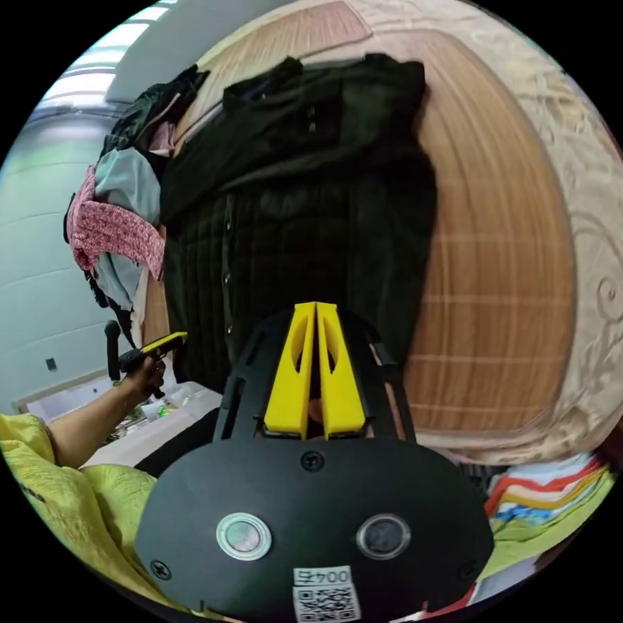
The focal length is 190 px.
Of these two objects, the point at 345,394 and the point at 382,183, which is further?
the point at 382,183

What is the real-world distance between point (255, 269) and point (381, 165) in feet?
0.738

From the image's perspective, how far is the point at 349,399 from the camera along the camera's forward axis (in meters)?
0.066

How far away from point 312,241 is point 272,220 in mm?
77

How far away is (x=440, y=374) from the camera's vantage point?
195 millimetres

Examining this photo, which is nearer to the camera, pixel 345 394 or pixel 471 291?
pixel 345 394

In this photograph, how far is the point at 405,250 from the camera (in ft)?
0.567

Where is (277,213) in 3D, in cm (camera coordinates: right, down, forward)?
(-5.0, -14.1, 25.5)

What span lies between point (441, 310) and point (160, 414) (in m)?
3.312

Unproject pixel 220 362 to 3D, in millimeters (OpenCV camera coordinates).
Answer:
(-194, 107, 375)

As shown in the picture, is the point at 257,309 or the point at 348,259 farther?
the point at 257,309

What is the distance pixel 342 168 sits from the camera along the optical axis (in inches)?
7.67

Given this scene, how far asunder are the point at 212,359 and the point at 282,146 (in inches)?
16.78

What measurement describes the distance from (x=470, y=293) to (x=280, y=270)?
24.4 centimetres

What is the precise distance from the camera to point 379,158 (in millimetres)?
167

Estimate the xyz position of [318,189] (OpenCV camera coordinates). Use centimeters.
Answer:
(0.7, -15.8, 22.1)

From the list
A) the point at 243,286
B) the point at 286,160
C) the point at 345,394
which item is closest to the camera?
the point at 345,394

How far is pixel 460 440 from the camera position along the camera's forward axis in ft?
0.597

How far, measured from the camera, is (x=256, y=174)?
9.83 inches

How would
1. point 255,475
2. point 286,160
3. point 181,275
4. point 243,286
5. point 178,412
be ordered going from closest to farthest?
1. point 255,475
2. point 286,160
3. point 243,286
4. point 181,275
5. point 178,412

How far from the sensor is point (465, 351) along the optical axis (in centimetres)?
17.7

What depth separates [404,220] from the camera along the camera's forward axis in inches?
6.89

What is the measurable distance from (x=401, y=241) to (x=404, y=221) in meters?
0.025
